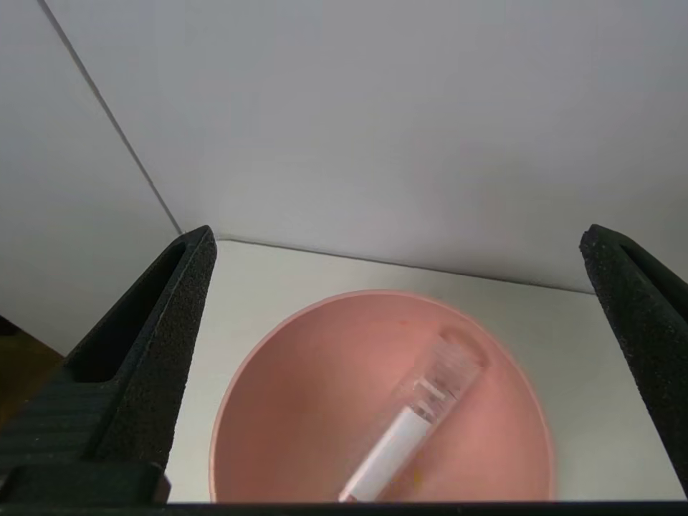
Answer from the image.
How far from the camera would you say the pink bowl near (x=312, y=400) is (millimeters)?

The camera is 268 millimeters from the pink bowl near (x=312, y=400).

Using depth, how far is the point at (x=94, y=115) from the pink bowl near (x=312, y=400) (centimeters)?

Around 20.9 centimeters, point to point.

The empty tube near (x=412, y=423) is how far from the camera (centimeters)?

Depth: 22.9 centimeters.

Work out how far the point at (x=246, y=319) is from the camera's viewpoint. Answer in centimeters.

33.0 centimeters from the camera.

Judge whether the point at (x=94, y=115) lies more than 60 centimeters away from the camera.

nope

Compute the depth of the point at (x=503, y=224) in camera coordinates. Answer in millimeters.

That's 277 millimeters.

